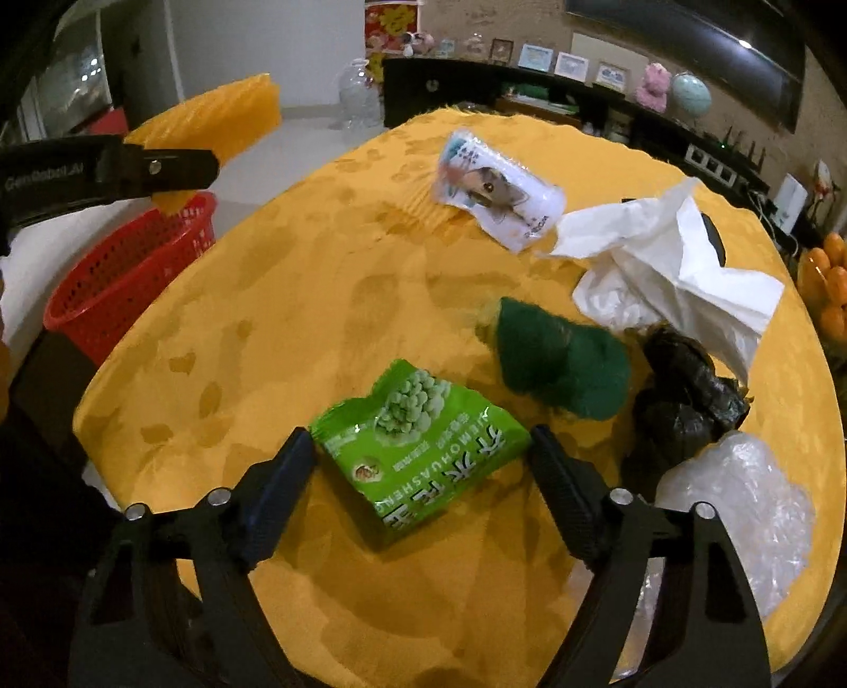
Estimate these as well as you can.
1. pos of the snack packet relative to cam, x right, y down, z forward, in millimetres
[-1, 32, 101]
